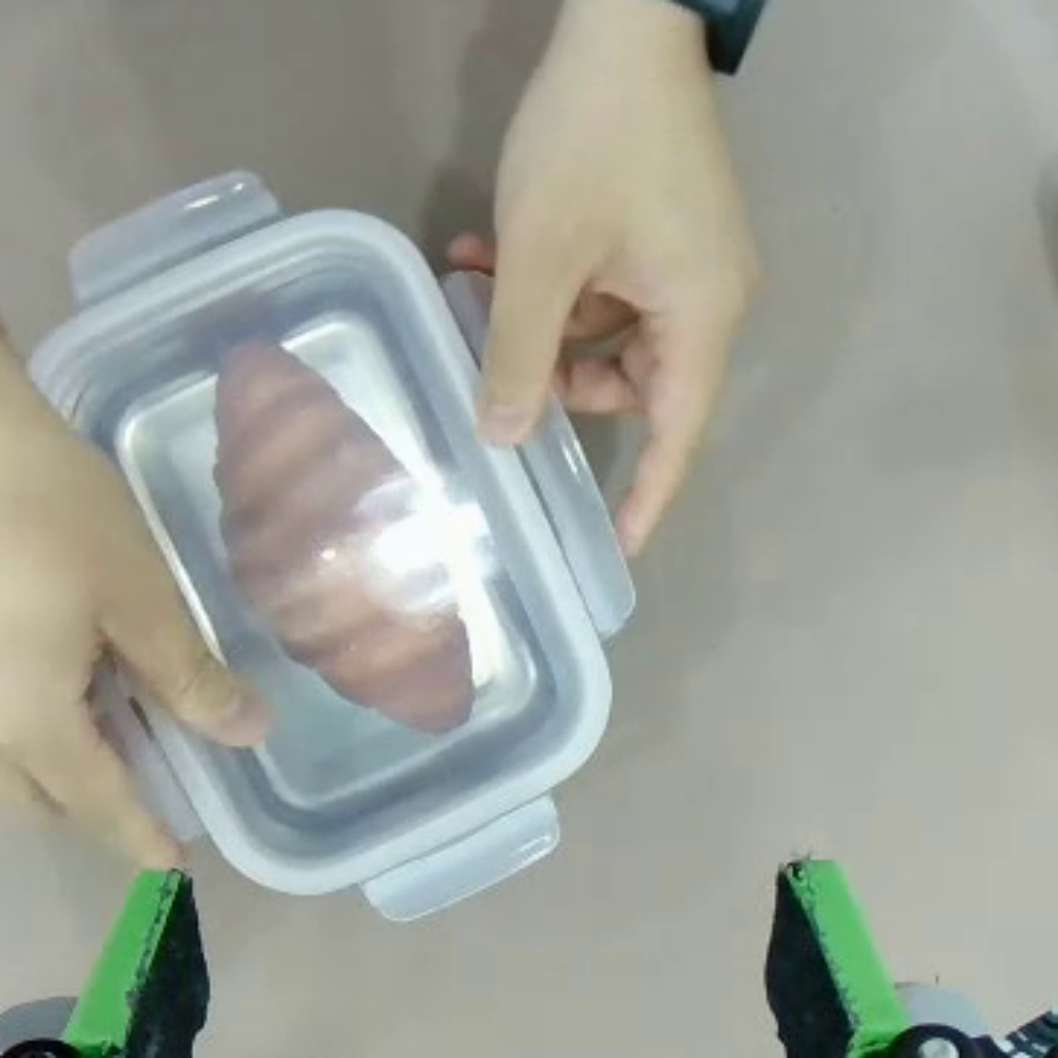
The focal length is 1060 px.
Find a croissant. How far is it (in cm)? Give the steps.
Position in the image: (345, 537)
Opposite edges: (252, 345), (392, 719)
Span in the image = √((392 - 252)² + (719 - 345)²) = 399 px
Actual span ≈ 13.0 cm
Depth = focal length · actual span / span in the image = 1060 · 13.0 / 399 = 34.5 cm
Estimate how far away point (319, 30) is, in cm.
35.5
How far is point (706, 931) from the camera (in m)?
0.399
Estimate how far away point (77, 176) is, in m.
0.351
